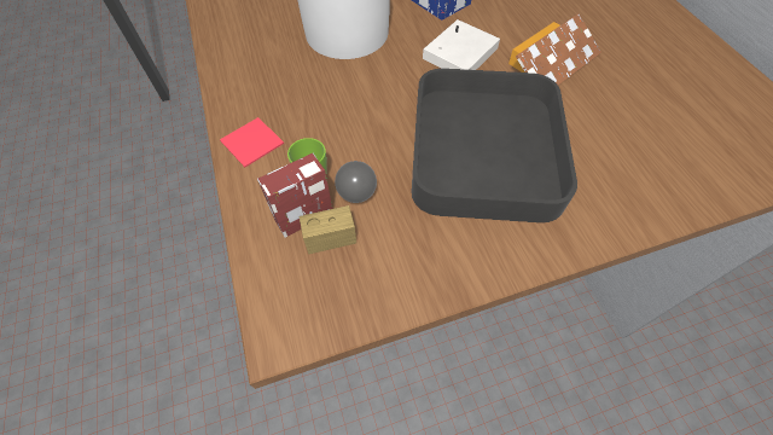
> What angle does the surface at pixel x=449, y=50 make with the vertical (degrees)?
90
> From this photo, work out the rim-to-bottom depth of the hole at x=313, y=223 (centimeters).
0.4
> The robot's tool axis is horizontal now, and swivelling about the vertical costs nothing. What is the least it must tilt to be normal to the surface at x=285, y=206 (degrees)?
0
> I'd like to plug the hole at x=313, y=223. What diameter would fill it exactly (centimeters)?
1.6
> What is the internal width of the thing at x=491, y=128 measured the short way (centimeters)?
20.3
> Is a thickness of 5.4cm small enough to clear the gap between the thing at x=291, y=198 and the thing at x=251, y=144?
Yep
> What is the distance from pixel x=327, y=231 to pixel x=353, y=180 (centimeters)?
7.7
